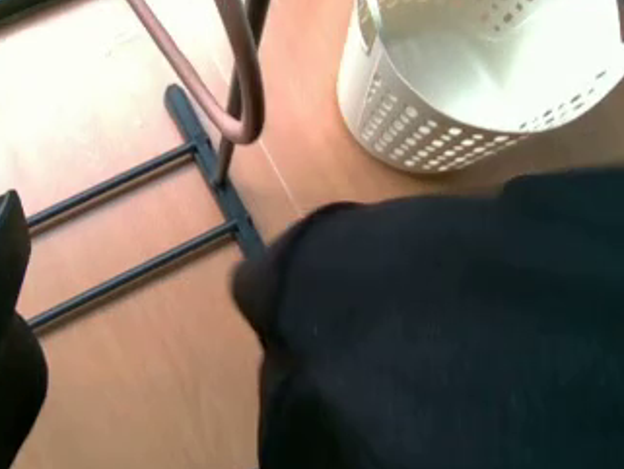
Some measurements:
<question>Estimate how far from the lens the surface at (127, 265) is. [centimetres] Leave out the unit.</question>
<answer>101.3</answer>
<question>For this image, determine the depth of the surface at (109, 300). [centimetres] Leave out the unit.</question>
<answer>99.9</answer>
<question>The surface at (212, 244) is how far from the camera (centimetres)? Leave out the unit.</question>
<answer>105.7</answer>
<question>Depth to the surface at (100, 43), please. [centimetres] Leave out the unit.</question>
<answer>110.2</answer>
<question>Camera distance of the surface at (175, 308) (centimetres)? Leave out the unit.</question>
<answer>102.1</answer>
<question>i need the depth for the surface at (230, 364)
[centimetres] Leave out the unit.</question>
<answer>102.2</answer>
